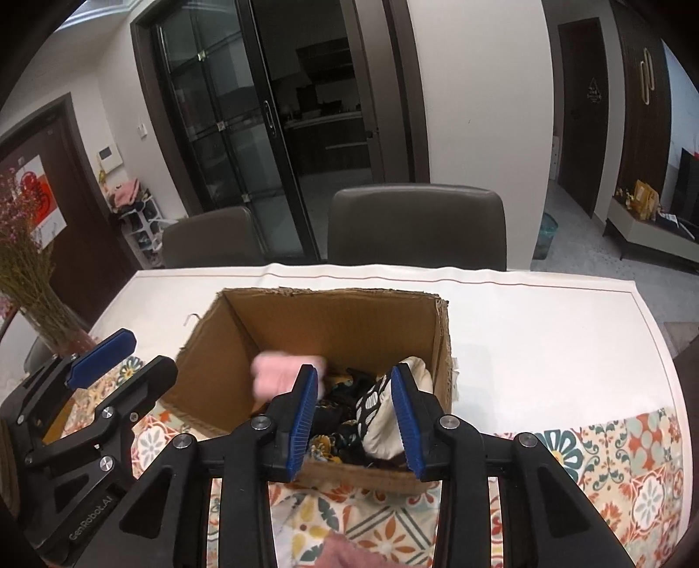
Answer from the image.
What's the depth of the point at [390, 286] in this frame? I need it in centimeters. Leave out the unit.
45.6
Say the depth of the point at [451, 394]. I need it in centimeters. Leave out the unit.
15.3
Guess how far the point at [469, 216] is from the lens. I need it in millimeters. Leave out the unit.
473
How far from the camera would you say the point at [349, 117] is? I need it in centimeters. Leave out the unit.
253.2
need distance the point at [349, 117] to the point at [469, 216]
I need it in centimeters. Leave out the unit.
281.8
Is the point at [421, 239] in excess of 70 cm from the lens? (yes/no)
No.
